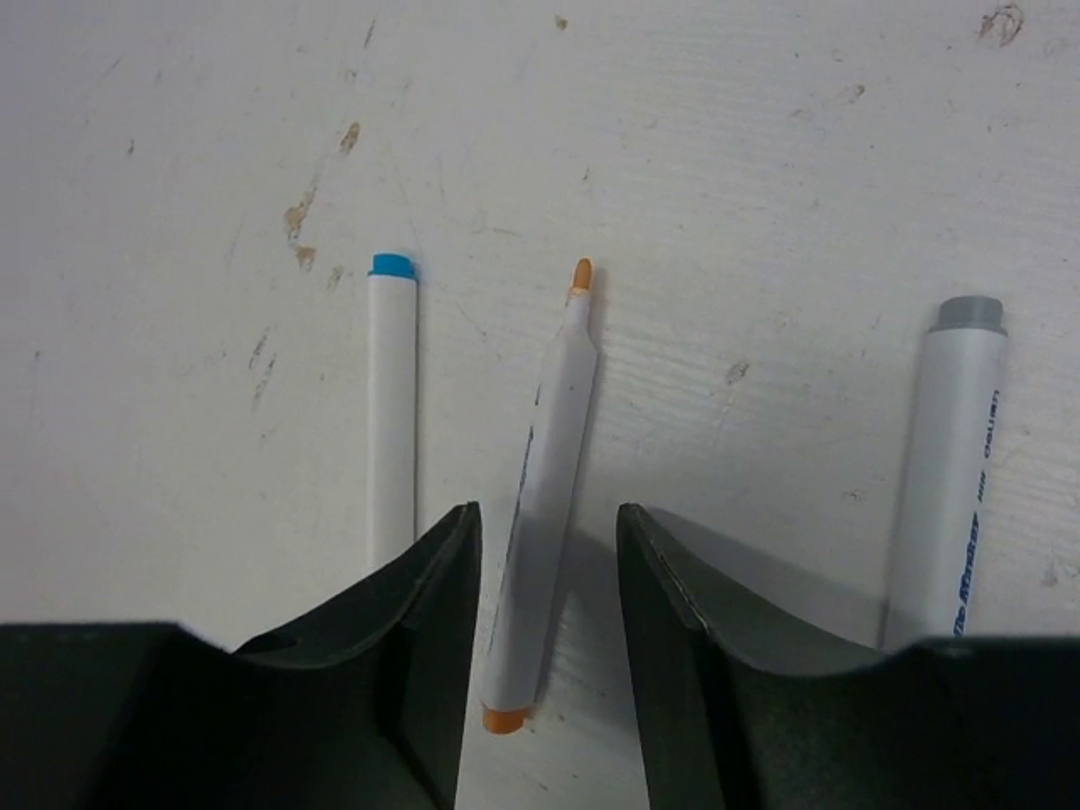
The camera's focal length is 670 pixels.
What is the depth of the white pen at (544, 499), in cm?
15.7
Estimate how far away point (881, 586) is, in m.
0.131
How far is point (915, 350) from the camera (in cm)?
13.1
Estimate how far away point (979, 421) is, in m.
0.119
